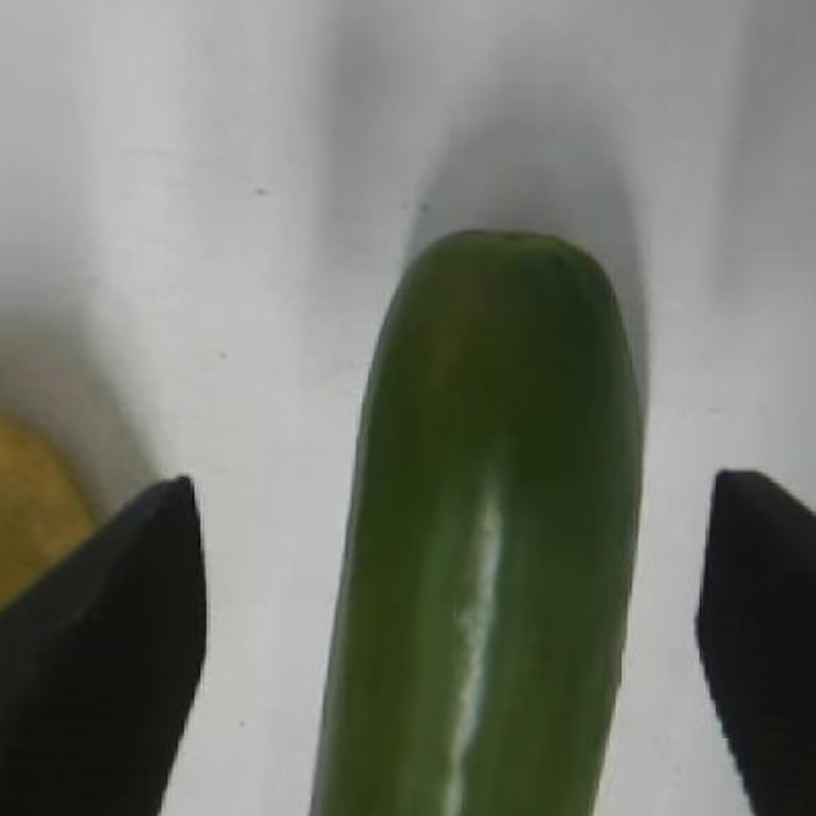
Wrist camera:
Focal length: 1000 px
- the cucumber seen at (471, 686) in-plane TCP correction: Right 0.003 m and down 0.031 m.
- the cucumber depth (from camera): 0.142 m.
